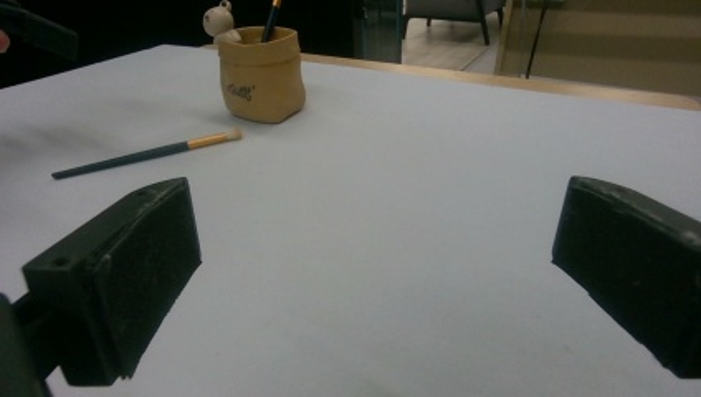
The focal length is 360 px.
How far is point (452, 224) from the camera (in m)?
0.221
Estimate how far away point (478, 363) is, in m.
0.149
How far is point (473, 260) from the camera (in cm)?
19.6
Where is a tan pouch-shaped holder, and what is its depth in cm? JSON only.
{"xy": [260, 75], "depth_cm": 32.9}
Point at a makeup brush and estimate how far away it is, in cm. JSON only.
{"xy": [144, 154], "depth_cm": 31.3}
